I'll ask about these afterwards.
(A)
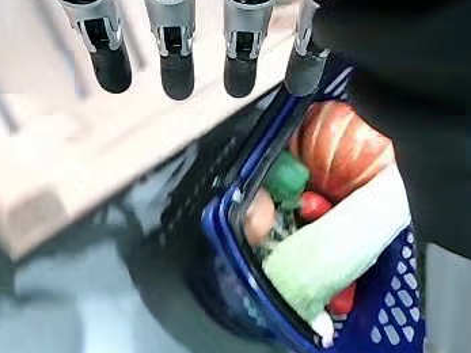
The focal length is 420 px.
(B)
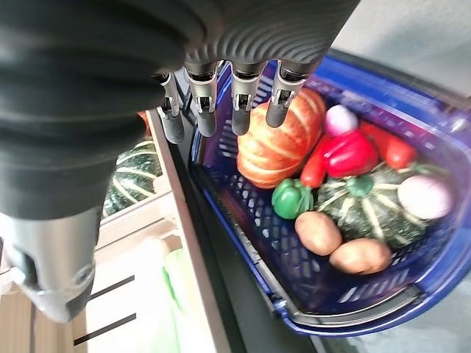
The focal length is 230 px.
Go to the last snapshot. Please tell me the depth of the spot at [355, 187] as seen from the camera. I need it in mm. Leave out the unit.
435
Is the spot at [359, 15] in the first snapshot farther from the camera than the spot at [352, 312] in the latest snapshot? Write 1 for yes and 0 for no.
0
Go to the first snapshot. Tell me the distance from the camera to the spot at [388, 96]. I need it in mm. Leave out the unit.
67
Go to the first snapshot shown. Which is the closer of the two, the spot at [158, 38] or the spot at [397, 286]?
spot at [158, 38]
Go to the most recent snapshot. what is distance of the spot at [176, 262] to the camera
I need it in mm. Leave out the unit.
467
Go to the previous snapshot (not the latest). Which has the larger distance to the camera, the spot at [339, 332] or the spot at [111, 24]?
spot at [339, 332]
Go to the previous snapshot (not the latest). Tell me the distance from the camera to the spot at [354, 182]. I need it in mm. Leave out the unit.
631
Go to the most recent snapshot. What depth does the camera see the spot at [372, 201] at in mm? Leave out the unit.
420
